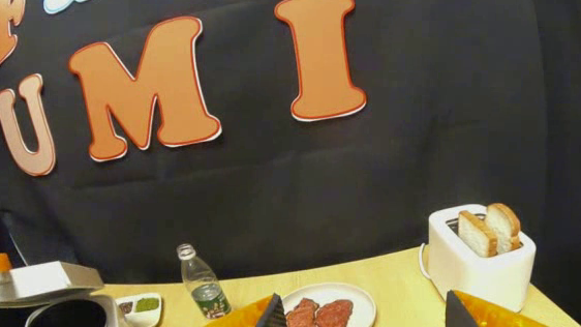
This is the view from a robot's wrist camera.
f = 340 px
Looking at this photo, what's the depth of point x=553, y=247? 63.8 cm
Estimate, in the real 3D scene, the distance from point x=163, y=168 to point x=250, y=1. 45.7 cm
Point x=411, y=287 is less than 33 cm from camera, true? No
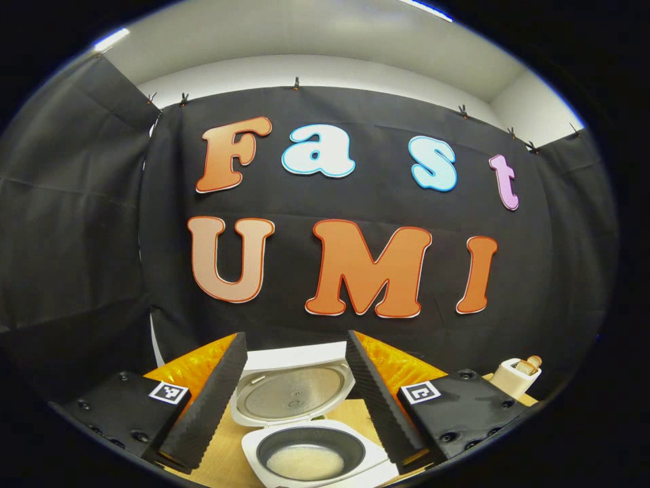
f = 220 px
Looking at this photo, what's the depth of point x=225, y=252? 62.7 cm
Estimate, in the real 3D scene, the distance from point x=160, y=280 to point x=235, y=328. 35.4 cm
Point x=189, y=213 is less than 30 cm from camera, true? No
